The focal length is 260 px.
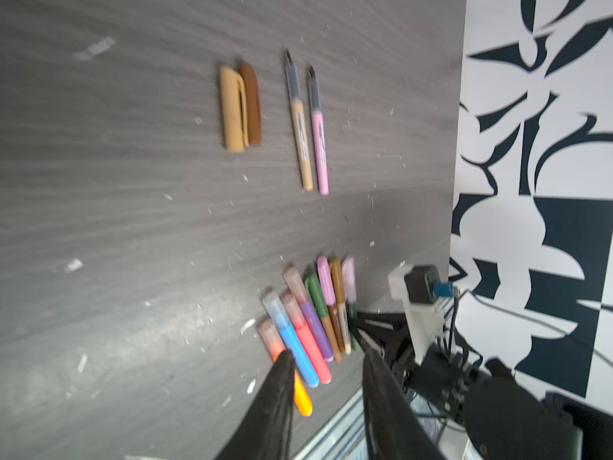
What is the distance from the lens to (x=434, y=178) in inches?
20.73

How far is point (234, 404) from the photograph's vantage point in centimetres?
25.2

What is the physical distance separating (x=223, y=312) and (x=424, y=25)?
524 millimetres

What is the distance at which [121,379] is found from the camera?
188 mm

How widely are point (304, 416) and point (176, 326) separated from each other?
0.690 feet

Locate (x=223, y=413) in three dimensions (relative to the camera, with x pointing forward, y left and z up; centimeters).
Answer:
(24.5, 7.3, -15.3)

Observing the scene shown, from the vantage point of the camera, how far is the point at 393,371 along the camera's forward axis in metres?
0.270

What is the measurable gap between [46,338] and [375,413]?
0.187 meters

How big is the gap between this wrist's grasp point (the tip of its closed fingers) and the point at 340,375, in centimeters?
31.2

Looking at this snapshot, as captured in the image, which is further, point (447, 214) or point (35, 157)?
point (447, 214)

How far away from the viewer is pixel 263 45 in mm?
223

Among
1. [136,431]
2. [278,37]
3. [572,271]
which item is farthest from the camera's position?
[572,271]

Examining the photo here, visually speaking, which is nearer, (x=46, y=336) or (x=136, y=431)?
(x=46, y=336)

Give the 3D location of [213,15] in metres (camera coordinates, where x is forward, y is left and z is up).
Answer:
(0.192, 0.068, 0.149)

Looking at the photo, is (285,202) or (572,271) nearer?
(285,202)

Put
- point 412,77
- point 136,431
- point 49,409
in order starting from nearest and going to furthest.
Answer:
1. point 49,409
2. point 136,431
3. point 412,77

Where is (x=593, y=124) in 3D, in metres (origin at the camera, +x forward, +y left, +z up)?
(0.468, -0.588, 0.201)

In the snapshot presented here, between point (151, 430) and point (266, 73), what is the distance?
28.1 cm

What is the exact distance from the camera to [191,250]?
0.206 meters

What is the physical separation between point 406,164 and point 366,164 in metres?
0.127

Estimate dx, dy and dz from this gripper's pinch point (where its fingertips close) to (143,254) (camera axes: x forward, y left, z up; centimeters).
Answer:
(9.0, 11.7, 3.2)

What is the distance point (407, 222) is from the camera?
1.506 ft

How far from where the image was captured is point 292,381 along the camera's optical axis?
8.8 cm

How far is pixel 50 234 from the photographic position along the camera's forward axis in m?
0.155

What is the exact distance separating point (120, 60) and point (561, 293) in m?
0.832

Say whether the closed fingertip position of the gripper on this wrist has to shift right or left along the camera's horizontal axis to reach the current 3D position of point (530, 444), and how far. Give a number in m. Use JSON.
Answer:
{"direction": "right", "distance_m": 0.145}

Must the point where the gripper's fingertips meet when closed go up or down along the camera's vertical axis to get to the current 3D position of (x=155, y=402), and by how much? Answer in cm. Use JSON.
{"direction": "down", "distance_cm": 7.1}
